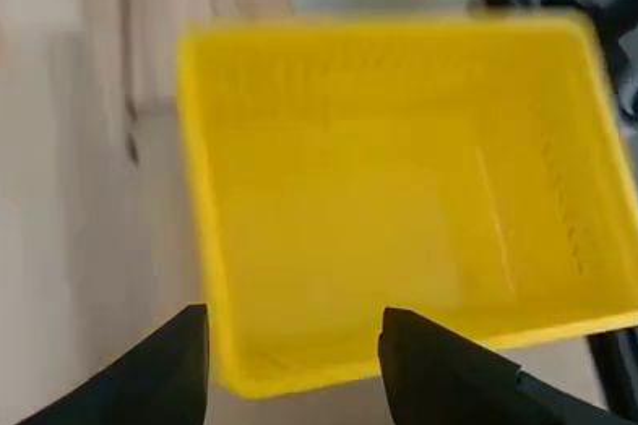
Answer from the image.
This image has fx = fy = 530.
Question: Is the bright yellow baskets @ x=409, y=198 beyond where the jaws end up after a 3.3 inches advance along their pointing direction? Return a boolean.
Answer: true

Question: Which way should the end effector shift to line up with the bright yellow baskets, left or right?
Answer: right

